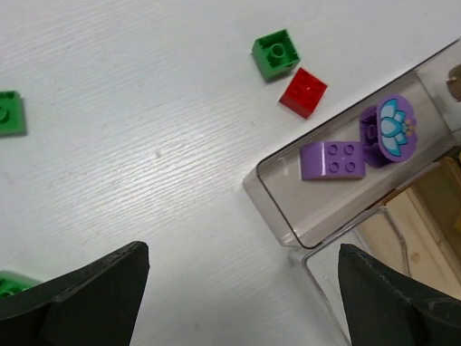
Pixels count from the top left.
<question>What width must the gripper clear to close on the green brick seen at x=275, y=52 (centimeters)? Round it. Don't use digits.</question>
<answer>Four centimetres.</answer>
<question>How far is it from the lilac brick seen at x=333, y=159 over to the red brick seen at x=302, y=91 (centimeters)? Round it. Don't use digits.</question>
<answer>Seven centimetres.</answer>
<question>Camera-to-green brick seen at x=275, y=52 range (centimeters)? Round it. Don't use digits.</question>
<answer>Thirty-two centimetres.</answer>
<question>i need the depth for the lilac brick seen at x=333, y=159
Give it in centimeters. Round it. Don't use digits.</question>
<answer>Thirty-two centimetres.</answer>
